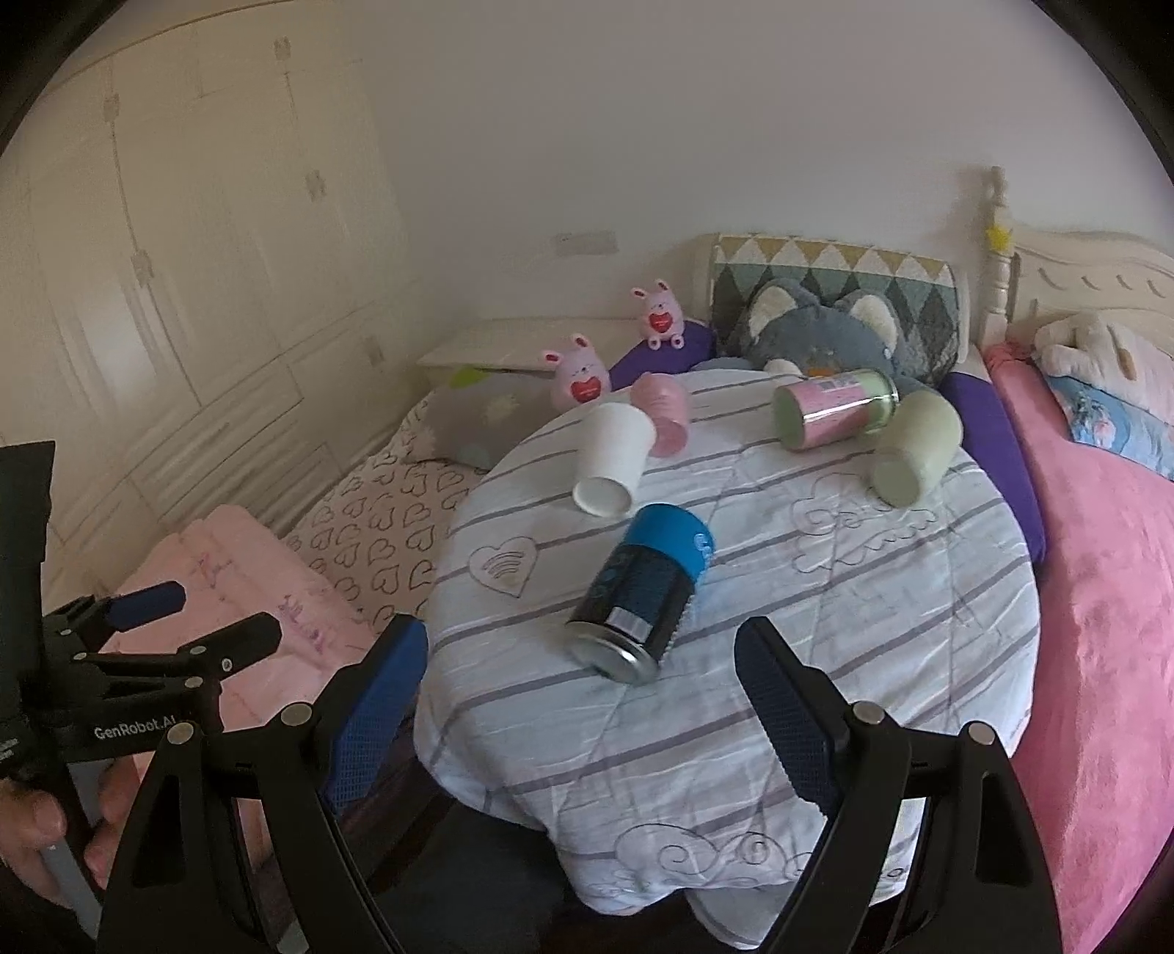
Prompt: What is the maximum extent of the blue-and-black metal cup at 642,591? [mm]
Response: 123

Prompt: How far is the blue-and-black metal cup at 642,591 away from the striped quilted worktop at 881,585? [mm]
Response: 190

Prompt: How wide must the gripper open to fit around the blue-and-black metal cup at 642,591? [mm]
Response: 58

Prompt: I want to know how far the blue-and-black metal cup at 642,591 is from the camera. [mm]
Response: 262

